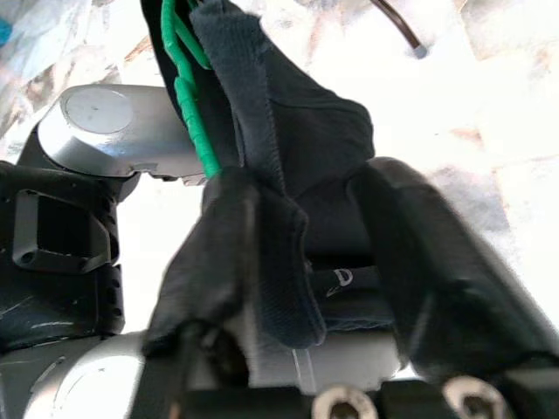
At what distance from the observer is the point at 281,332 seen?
0.102 m

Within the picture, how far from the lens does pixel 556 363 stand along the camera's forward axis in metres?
0.068

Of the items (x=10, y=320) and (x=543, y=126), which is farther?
(x=543, y=126)

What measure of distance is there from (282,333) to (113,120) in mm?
250

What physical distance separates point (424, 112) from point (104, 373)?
2.940 ft

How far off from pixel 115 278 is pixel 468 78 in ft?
2.992

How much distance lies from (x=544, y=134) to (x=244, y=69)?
0.863 meters

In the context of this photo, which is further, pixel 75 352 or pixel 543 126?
pixel 543 126

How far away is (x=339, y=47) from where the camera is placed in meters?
0.983

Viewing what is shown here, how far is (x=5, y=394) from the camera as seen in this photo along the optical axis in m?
0.197

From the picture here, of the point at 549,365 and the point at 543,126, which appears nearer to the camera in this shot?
the point at 549,365

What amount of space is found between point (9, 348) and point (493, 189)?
81.9 cm

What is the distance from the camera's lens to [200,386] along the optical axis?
0.068 meters

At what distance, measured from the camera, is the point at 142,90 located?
0.308 m

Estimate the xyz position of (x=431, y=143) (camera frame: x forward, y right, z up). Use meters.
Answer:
(0.843, 0.366, 0.147)

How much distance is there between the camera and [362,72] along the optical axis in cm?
100.1

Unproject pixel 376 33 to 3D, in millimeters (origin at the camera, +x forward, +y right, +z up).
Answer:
(949, 263, 464)

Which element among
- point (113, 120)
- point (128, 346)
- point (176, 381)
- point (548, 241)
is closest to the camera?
point (176, 381)

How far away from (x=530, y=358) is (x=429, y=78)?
0.975 metres

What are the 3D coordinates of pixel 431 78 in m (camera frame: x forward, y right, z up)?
(0.906, 0.394, 0.328)

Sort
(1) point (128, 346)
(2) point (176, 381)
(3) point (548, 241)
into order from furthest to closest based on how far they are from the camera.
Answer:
(3) point (548, 241)
(1) point (128, 346)
(2) point (176, 381)

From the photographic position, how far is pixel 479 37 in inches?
34.18

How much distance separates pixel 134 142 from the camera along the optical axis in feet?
0.951
